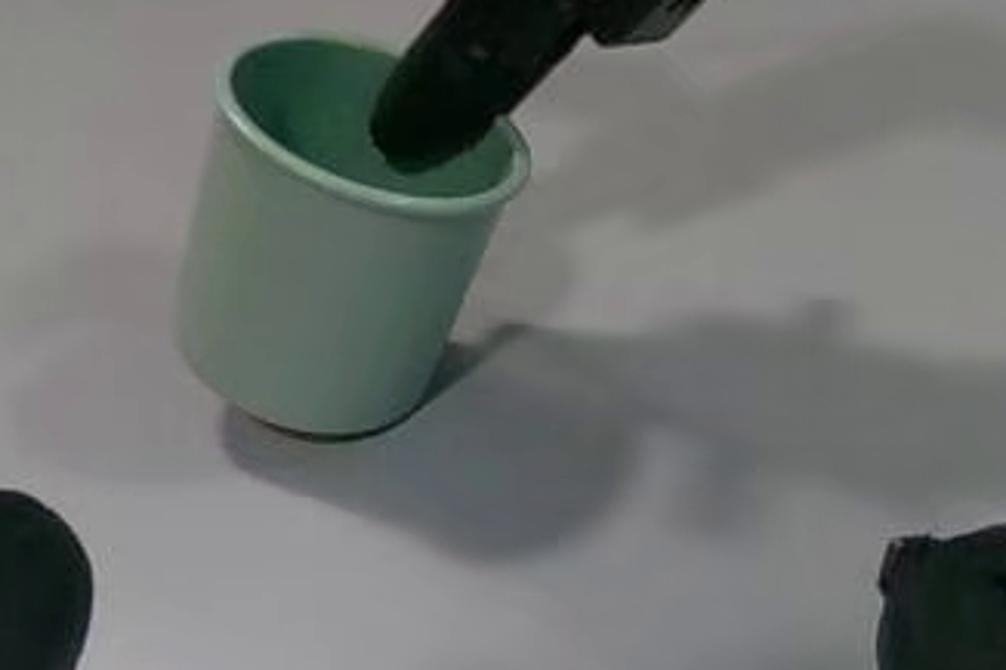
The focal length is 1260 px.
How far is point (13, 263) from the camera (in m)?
0.425
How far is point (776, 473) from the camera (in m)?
0.323
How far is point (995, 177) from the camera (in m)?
0.414
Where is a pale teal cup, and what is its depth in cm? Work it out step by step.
Pixel: (331, 263)
Edges: (203, 179), (462, 302)
Size in the image = √((462 - 203)² + (302 - 179)²) = 287 px
True size ≈ 7.2 cm
Distance from the camera = focal length · true size / size in the image = 1260 · 7.2 / 287 = 31.6 cm
